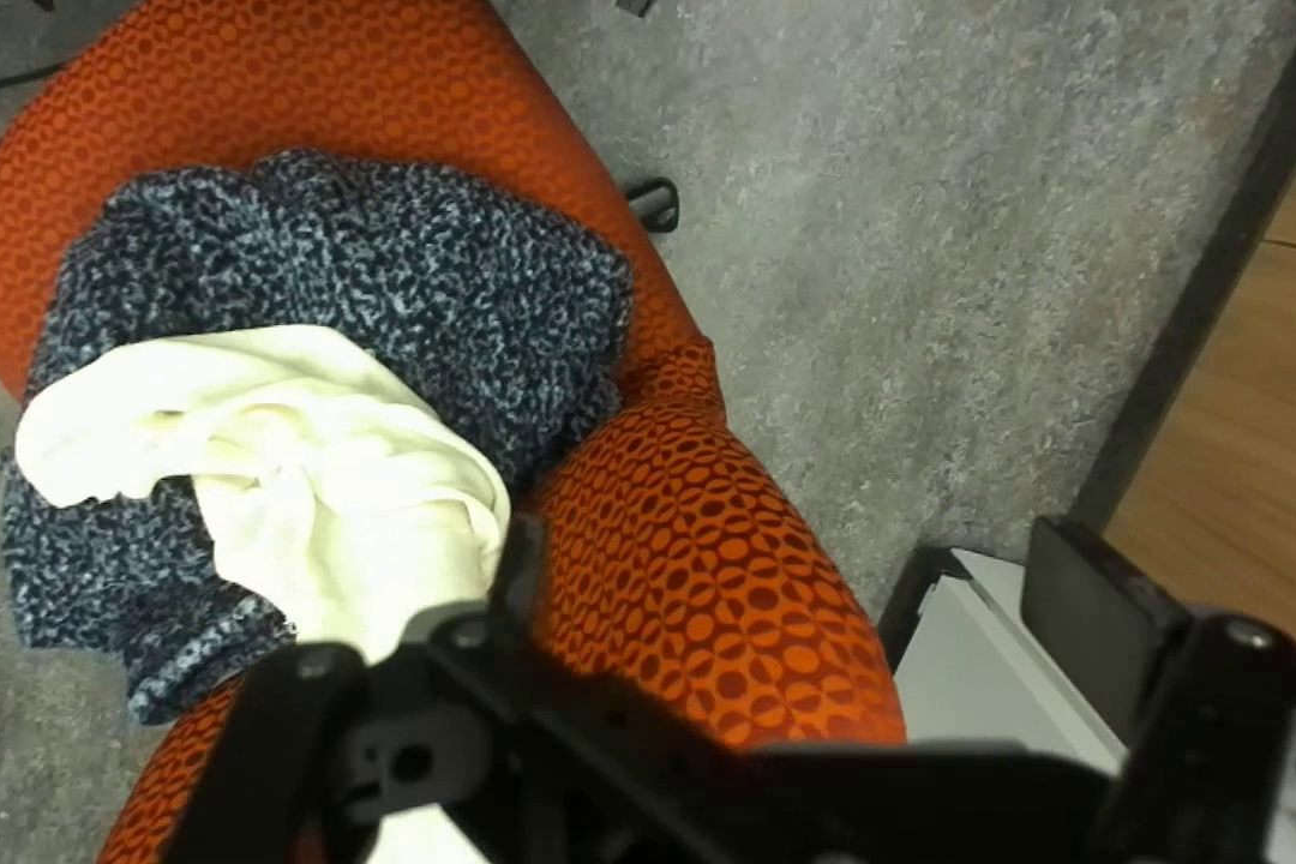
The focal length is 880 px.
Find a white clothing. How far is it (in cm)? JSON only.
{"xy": [359, 505], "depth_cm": 55.0}
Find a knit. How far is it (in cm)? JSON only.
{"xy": [442, 265], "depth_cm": 60.5}
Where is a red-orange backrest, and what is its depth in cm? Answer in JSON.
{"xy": [731, 576], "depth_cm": 38.2}
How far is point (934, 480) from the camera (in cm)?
139.6
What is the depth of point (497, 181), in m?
0.672
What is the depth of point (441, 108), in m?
0.656
